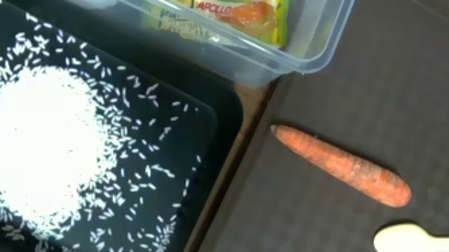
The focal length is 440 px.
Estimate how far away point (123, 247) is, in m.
0.345
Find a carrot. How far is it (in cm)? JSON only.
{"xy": [352, 169], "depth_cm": 37.7}
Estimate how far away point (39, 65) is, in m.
0.354
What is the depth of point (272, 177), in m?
0.375
